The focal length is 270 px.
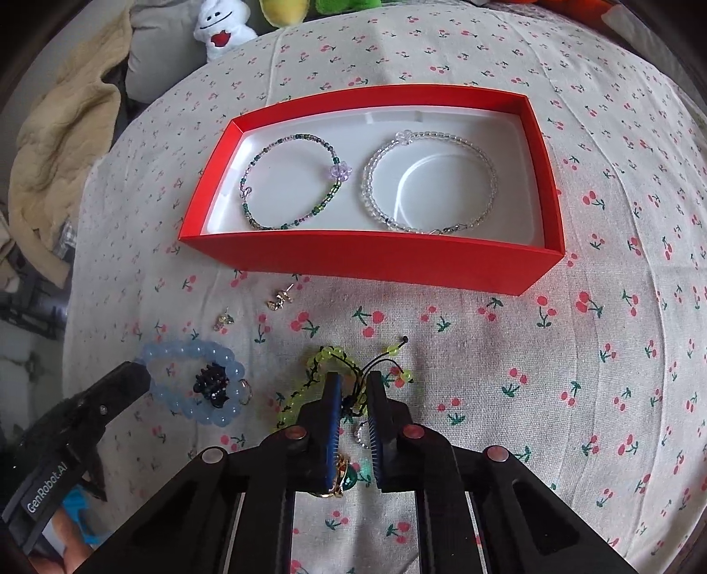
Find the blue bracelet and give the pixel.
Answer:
(189, 353)

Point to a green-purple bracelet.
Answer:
[334, 171]

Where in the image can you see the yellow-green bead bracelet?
(317,360)

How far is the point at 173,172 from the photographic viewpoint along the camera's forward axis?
0.734 ft

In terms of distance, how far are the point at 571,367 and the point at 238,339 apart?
0.607 feet

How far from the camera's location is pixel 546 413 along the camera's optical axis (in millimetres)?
99

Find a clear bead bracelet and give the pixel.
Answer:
(366, 185)

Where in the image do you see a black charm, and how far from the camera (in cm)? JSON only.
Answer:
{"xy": [212, 384], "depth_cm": 14.5}

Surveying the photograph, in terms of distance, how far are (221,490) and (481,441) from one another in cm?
10.8

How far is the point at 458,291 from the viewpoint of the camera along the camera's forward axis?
0.131 m

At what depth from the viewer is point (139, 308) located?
18.3cm

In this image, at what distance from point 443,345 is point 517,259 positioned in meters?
0.056

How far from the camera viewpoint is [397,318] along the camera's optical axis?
0.134 metres

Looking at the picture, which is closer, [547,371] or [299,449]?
[299,449]

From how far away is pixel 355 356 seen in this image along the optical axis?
0.133 meters

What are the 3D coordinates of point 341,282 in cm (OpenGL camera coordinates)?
(-0.7, 1.6, -14.9)

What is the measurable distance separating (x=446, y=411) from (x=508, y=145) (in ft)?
0.426

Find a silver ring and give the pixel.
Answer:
(357, 435)

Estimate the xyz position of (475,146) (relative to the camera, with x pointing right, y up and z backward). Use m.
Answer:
(0.059, 0.080, -0.106)

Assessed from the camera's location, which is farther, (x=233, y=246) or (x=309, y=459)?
(x=233, y=246)

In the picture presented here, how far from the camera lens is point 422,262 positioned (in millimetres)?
104

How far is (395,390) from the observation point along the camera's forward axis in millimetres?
124

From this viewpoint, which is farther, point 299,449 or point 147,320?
point 147,320
